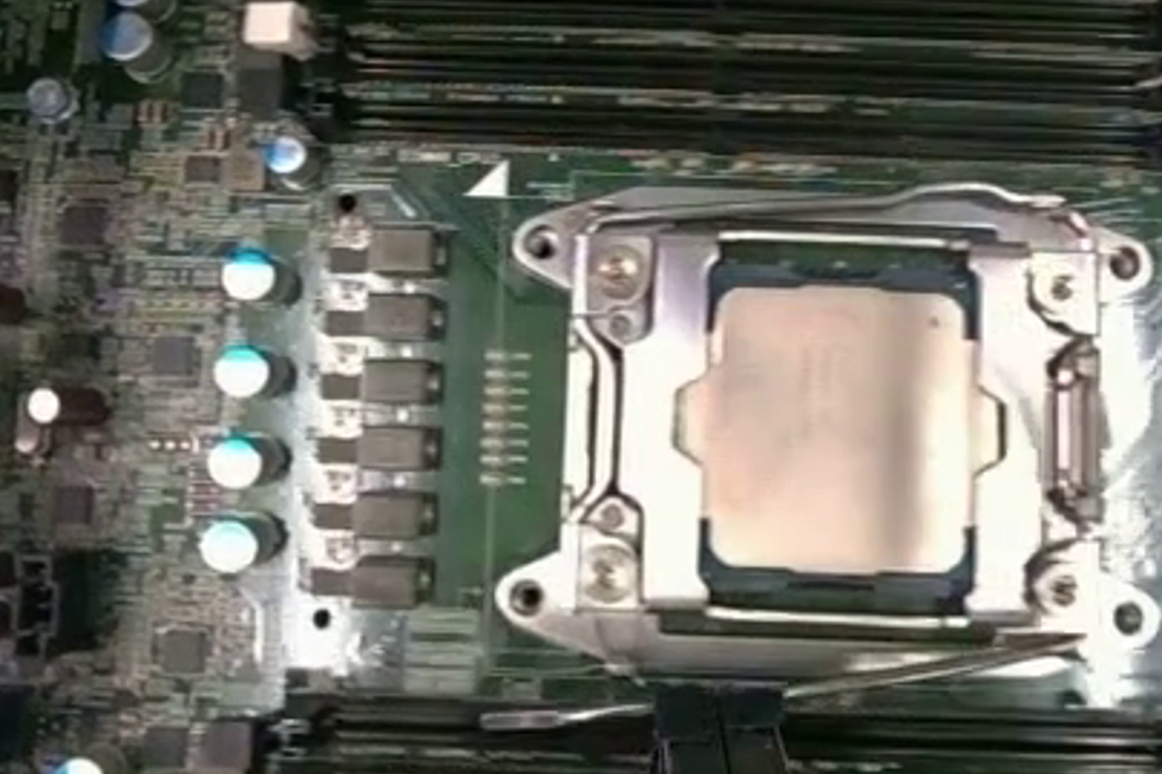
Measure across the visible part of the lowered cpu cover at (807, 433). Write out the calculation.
True size ≈ 8.4 cm
Edge pixels: (563, 440), (1107, 426)
Size in the image = √((1107 − 563)² + (440 − 426)²) = 544 px
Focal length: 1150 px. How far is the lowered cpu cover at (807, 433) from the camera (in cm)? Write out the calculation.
Depth = focal length × true size / size in the image = 1150 × 8.4 / 544 = 17.8 cm
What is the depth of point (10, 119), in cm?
18.6
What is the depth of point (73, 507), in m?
0.179
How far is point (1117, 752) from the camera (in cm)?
17.4
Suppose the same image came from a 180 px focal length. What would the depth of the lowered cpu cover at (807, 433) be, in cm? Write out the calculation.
Depth = focal length × true size / size in the image = 180 × 8.4 / 544 = 2.8 cm
